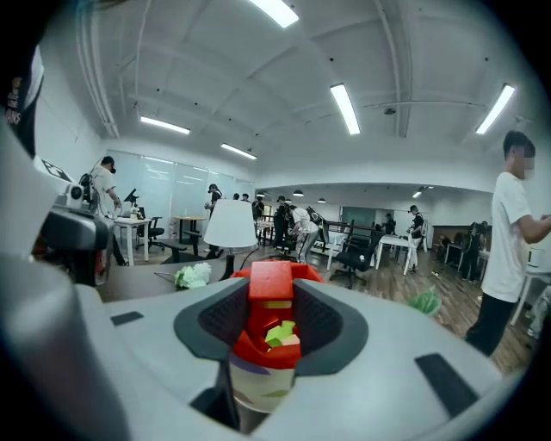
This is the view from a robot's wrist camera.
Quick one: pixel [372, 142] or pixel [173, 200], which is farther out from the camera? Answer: pixel [173, 200]
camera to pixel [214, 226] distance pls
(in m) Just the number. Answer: 0.46
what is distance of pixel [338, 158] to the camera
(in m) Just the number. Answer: 3.35
